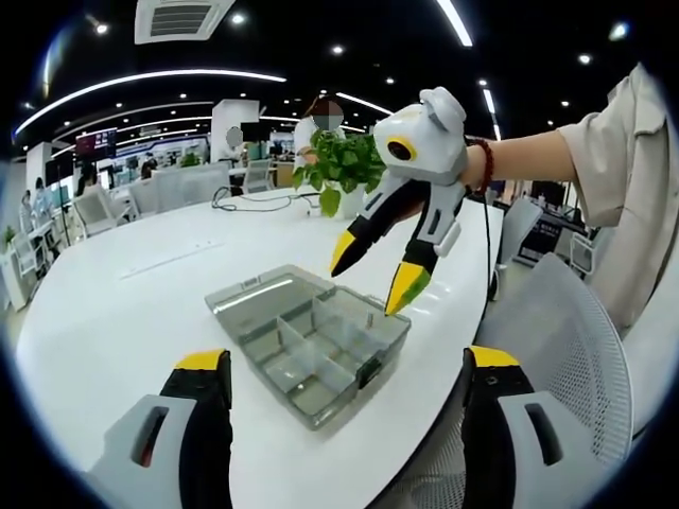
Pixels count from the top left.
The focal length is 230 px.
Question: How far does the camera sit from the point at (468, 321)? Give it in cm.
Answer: 30.4 cm.

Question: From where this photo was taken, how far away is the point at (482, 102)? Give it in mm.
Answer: 3400 mm.

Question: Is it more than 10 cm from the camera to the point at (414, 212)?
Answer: Yes.

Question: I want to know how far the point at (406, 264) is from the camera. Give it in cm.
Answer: 17.7 cm.

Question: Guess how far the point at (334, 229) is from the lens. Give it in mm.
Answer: 647 mm.

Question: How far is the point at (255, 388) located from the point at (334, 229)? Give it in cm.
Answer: 50.9 cm.

